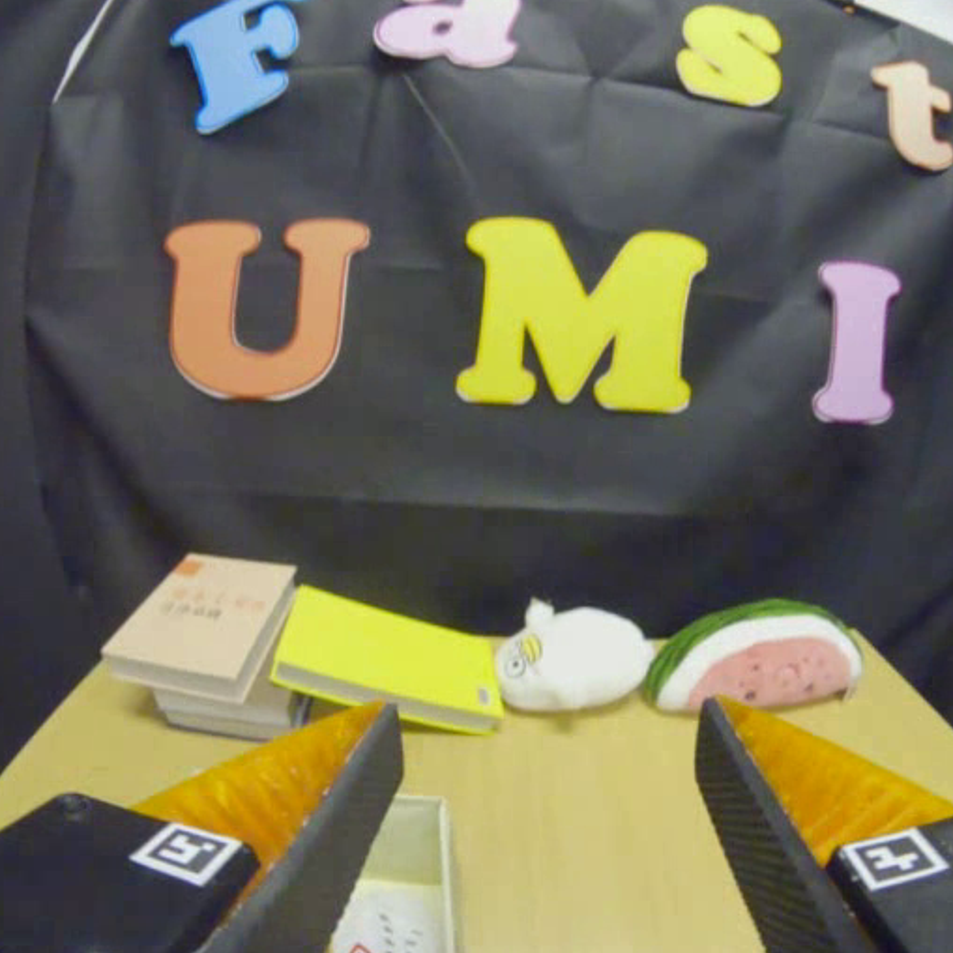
The real-world width of the white plush toy near [573, 658] is close to 192 millimeters.
Between the pale wooden tabletop near [579, 901] and the white plush toy near [573, 658], the lens is nearest to the pale wooden tabletop.
The straight-line distance between the yellow book near [384, 658] and the white plush toy near [573, 658] is 219 millimeters.
The distance from the camera to the yellow book near [384, 658] comes out to 621 millimeters.
A straight line from the watermelon-slice plush near [759, 658] to the pale wooden tabletop near [579, 901] would be 406 millimeters long.
